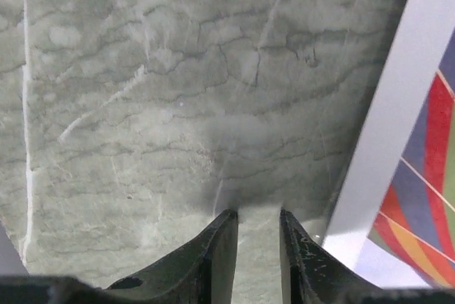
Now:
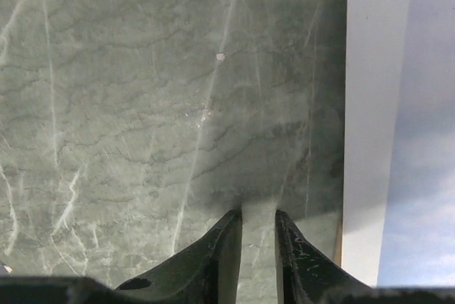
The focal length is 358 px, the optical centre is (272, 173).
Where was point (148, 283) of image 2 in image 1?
on the gripper
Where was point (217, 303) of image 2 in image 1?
on the gripper
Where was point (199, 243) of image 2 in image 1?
on the gripper
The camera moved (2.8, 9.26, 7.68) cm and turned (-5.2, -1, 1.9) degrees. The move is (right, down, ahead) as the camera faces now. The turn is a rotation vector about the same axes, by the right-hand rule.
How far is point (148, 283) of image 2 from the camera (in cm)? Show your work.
Same point in image 1: it moves with the camera, so can't triangulate
Depth ≈ 7.4 cm
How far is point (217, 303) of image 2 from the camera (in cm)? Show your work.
Same point in image 1: it moves with the camera, so can't triangulate
Depth ≈ 8.7 cm
